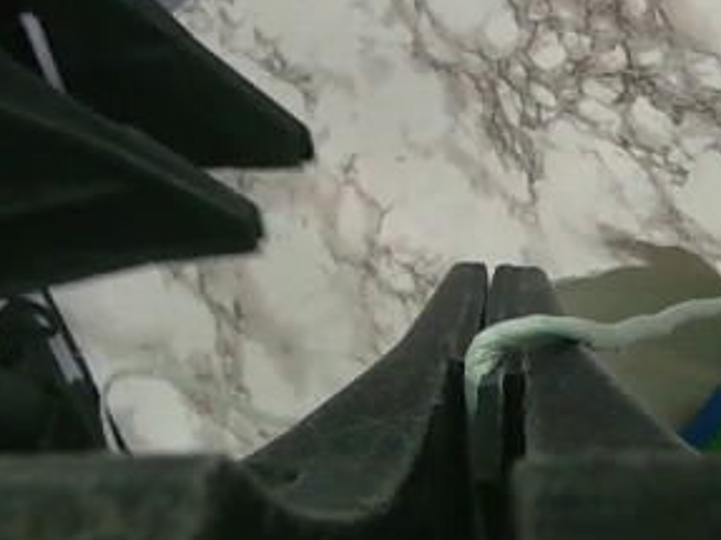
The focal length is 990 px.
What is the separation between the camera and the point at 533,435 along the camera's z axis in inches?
3.20

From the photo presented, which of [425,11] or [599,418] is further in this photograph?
[425,11]

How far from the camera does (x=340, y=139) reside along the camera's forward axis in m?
0.675

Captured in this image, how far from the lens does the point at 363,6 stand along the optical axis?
719 mm

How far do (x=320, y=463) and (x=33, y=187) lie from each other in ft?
0.666

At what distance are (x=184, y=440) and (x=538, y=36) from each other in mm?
334

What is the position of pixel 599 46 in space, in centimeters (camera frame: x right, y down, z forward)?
(15.1, -14.2, 60.9)

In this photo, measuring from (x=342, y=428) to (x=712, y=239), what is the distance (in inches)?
18.70

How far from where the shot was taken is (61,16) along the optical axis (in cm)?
28.9

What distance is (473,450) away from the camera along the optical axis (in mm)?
85

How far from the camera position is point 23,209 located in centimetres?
26.7

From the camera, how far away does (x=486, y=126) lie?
0.623 m

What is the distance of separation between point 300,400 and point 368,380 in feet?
1.671

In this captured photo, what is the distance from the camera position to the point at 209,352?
650 millimetres

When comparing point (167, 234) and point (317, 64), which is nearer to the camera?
point (167, 234)

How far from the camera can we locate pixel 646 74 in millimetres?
583

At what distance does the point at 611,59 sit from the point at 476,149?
4.06 inches

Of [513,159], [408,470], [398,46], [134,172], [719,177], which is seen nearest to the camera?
[408,470]

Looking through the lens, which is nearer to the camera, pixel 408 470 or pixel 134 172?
pixel 408 470

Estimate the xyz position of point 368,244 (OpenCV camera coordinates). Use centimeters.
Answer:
(0.6, -1.6, 62.8)

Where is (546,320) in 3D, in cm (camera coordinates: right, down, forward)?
(2.1, 0.6, 11.3)

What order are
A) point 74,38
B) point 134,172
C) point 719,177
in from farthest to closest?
point 719,177, point 74,38, point 134,172

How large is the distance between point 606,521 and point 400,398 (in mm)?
61
